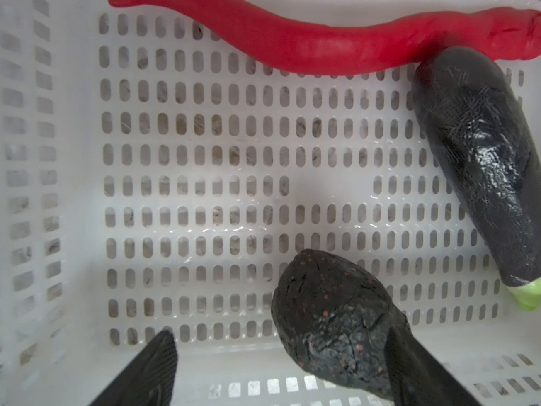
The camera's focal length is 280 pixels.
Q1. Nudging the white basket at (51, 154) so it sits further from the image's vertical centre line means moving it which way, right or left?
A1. left

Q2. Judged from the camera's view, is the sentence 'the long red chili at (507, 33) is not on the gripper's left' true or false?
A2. true

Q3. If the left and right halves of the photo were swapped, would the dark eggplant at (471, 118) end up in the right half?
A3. no

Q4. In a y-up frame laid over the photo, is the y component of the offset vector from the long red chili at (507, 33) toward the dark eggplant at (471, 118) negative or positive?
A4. negative

